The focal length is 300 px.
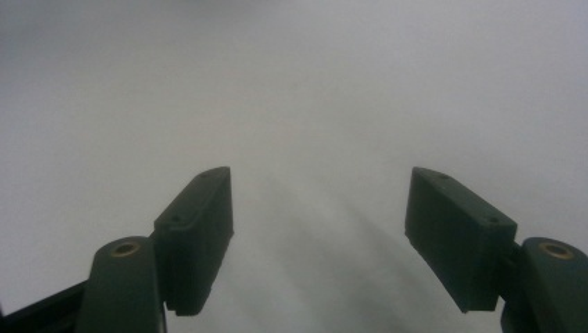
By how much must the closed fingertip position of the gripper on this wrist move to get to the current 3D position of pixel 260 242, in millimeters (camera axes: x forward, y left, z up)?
(16, 23, -26)

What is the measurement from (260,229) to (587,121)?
0.542 feet

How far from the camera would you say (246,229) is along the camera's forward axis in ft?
0.432

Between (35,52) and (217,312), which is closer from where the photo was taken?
(217,312)

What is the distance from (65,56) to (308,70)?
179 millimetres

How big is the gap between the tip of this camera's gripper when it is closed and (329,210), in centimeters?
2.5

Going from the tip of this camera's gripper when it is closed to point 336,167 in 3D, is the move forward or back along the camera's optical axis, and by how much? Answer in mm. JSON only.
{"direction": "forward", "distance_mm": 33}

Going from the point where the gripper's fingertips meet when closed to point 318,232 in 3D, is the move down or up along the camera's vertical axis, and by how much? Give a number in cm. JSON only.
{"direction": "down", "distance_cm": 2.2}

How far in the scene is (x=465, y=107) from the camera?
0.516 feet

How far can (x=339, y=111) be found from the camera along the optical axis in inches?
6.45

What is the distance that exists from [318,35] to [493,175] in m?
0.136

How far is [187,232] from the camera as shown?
0.212 ft

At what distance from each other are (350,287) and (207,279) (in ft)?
0.203

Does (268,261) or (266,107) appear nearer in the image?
(268,261)

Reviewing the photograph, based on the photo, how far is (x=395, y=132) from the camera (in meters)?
0.153

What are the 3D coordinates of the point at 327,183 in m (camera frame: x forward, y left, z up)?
(0.140, -0.016, -0.008)

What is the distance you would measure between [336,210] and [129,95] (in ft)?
0.483

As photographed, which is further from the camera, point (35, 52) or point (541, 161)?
point (35, 52)

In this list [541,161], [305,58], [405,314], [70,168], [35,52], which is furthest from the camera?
[35,52]

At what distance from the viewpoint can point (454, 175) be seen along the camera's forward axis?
13.7 cm

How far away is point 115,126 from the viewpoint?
173mm

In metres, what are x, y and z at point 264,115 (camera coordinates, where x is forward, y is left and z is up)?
(0.167, 0.016, 0.028)

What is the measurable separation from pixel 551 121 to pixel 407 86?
7.1cm

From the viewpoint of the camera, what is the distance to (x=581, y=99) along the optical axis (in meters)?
0.153

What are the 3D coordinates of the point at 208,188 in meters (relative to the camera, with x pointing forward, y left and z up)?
(0.082, 0.023, -0.006)

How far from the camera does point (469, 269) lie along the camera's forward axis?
0.069 metres

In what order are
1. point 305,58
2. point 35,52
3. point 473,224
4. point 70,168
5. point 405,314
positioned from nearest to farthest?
1. point 473,224
2. point 405,314
3. point 70,168
4. point 305,58
5. point 35,52
